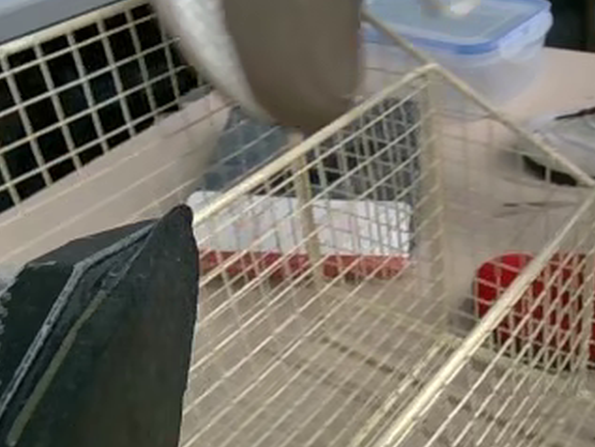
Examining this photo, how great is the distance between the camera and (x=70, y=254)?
8.0 cm

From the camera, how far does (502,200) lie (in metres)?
0.558

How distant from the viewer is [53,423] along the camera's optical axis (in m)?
0.062

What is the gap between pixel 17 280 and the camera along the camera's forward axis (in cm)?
7.5

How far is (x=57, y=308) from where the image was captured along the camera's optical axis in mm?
70

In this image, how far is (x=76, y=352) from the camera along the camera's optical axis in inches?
2.65

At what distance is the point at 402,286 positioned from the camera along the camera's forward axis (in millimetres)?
480

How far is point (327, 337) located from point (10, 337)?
0.394 meters

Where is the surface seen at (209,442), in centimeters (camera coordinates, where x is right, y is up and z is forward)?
(-4.6, -11.5, 40.7)

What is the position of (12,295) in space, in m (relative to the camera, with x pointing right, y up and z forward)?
(-0.027, -0.007, 0.073)

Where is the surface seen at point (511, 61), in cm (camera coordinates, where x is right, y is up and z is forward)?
(19.4, 14.8, 64.9)

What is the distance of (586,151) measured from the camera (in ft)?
1.811

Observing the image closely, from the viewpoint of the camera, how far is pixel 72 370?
6.6cm

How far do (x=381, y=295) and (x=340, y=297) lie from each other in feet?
0.089
